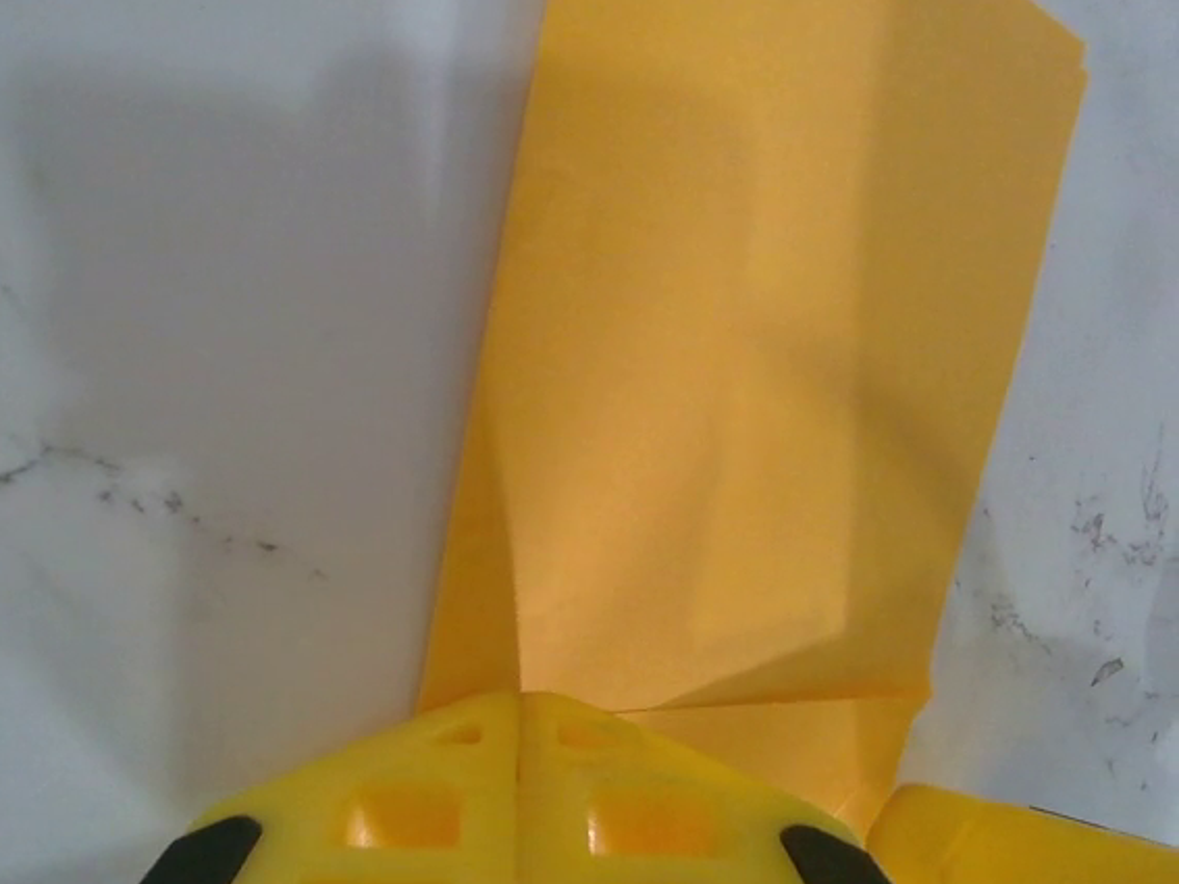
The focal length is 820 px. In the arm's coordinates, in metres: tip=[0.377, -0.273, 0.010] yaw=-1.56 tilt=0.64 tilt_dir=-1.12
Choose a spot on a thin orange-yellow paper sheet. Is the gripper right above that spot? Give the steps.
Thin orange-yellow paper sheet: pixel (784, 194)
Spot straight below the gripper: (519, 736)
Gap right in the picture ≈ 0.036 m
Gap up in the picture ≈ 0.062 m
Picture right, in the arm's axes = (cos(yaw), sin(yaw)) = (cos(-1.56), sin(-1.56)) = (0.011, -1.000)
Picture up, in the arm's axes = (-sin(yaw), cos(yaw)) = (1.000, 0.011)
Move = gap right × picture right + gap up × picture up = 0.036 × (0.011, -1.000) + 0.062 × (1.000, 0.011) = (0.062, -0.035) m
New position = tip + move = (0.377, -0.273) + (0.062, -0.035) = (0.439, -0.308) m
Length of the move = √(0.062² + (-0.035)²) = 0.071 m
Lined up (within 0.02 m)? 0.071 ≥ 0.02, so no
